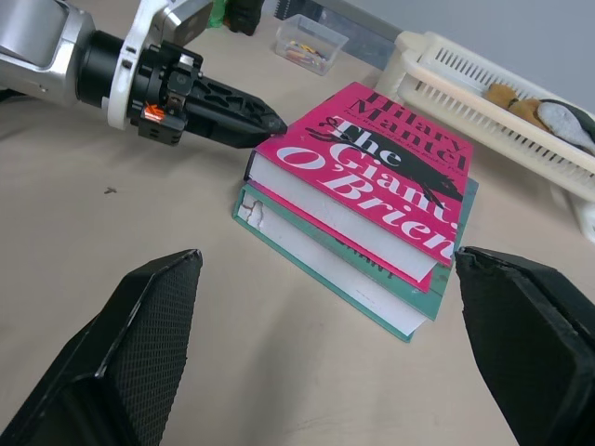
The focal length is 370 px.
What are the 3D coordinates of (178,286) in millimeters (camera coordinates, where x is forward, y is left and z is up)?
(87, 27, -16)

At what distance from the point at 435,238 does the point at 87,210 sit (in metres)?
0.244

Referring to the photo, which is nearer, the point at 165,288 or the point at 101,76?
the point at 165,288

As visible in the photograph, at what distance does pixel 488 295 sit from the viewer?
0.081 metres

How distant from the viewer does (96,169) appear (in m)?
0.279

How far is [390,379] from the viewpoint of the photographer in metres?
0.241

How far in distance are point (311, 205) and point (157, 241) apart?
0.365 ft

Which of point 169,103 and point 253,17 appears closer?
point 169,103

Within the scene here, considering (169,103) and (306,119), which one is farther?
(306,119)

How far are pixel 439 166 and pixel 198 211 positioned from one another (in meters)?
0.222

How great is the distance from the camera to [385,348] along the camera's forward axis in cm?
25.8

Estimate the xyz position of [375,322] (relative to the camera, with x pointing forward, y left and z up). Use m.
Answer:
(0.271, -0.061, -0.076)

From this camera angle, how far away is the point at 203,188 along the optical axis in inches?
12.05

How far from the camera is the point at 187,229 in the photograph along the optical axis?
0.271m

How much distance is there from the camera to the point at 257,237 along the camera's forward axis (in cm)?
29.0

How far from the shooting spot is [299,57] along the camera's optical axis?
1.817ft

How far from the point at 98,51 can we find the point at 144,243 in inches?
4.92

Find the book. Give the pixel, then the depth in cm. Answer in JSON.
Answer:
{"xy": [372, 168], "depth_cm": 29.5}
